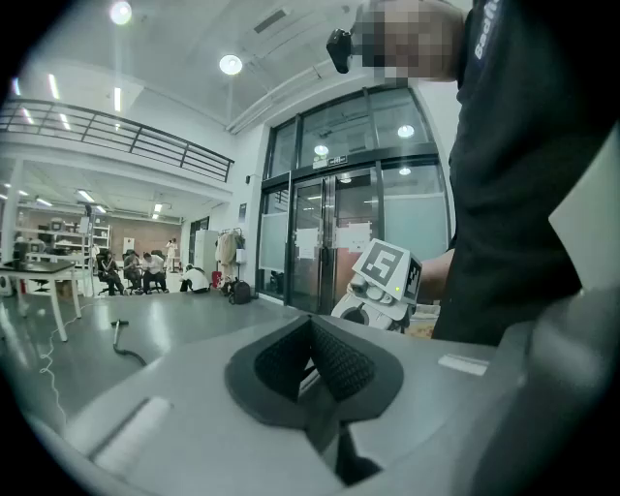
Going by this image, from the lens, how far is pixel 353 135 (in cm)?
226.5

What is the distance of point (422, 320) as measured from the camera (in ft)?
3.93

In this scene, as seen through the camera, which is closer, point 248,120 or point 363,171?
point 363,171

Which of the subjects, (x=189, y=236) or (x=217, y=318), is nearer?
(x=217, y=318)

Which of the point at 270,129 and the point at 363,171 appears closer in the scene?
the point at 363,171

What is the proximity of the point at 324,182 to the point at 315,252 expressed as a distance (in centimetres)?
123.3

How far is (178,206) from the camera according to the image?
4040 millimetres

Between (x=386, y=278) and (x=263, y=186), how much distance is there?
139.54 inches

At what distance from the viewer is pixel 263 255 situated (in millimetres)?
3257

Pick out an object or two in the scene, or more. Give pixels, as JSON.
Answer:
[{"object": "railed mezzanine gallery", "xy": [116, 131]}]

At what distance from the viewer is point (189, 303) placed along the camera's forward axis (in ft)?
7.15

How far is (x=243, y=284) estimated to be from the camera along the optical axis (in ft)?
9.01

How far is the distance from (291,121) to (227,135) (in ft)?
6.56

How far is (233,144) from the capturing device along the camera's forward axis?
3582 mm

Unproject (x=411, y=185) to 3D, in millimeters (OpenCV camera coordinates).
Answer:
(1443, -866, 1747)

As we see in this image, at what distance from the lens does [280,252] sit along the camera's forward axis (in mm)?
2968

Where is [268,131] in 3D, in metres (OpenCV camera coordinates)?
(-1.089, -3.073, 3.228)

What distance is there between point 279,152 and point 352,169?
81.59 inches
